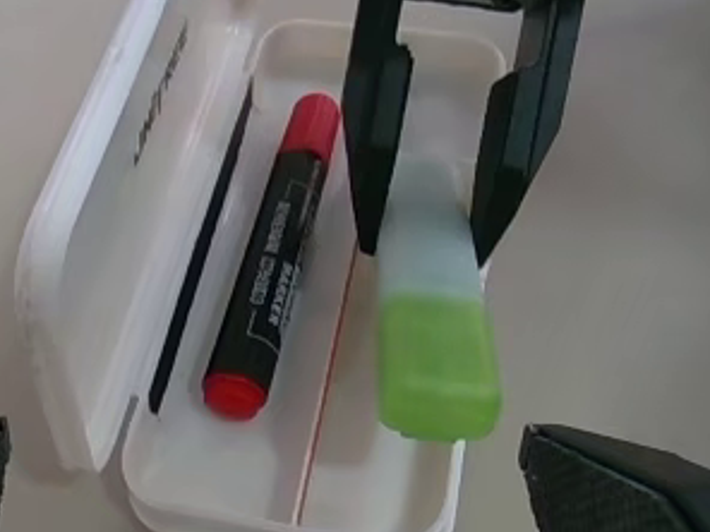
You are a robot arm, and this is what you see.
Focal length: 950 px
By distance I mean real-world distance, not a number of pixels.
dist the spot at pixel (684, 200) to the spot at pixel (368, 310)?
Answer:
103 mm
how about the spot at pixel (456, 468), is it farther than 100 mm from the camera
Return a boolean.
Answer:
True
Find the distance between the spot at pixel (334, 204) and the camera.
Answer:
305 mm
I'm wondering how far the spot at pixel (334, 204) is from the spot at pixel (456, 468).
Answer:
100 mm
